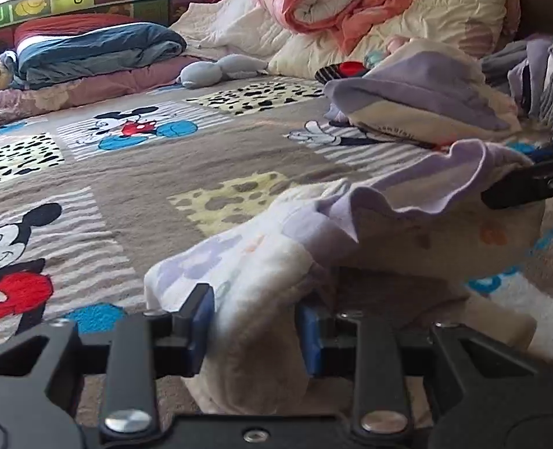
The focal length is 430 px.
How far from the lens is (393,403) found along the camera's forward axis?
0.218 feet

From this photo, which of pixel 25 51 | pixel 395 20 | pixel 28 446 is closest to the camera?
pixel 28 446

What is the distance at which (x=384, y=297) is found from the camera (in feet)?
0.503

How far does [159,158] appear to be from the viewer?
0.616m

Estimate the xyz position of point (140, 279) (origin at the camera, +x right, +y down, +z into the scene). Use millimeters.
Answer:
(-112, 47, 345)

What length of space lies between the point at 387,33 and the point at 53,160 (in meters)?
0.781

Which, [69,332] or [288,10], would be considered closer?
[69,332]

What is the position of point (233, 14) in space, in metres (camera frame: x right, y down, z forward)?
(-0.151, -0.751, 1.411)

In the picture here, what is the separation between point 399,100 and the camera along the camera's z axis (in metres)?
0.619

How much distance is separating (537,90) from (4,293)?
2.722ft

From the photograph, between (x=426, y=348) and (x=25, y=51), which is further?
(x=25, y=51)

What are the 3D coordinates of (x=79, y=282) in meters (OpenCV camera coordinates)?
(-0.169, 0.052, 0.346)

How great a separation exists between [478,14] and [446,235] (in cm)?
97.4

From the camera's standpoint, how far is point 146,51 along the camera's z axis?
127.8 cm

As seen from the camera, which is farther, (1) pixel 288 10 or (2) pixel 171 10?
(2) pixel 171 10

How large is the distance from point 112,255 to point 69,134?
58.1 centimetres

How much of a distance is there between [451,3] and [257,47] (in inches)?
26.38

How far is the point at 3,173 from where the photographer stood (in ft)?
2.149

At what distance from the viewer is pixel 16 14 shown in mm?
1304

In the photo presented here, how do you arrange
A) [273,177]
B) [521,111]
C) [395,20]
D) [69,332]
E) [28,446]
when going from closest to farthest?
[28,446] < [69,332] < [273,177] < [521,111] < [395,20]

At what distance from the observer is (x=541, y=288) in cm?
29.6

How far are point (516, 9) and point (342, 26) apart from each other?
494 millimetres

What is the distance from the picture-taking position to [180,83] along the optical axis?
1.265m
